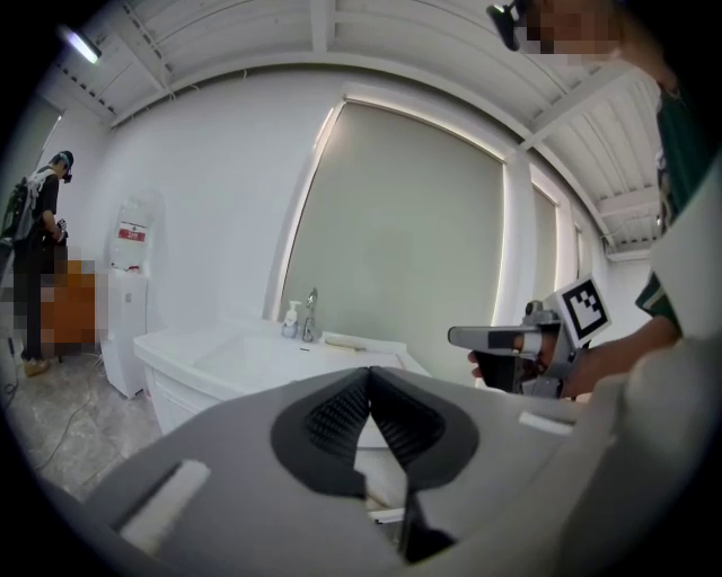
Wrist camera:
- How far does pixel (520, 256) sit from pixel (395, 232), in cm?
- 100.3 cm
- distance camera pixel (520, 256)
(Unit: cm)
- 101.6 cm
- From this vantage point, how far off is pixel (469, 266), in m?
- 1.106 m
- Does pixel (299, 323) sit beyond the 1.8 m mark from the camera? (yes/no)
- No
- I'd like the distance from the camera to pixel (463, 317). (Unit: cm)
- 109.9 cm
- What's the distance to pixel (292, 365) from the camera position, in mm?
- 666 mm
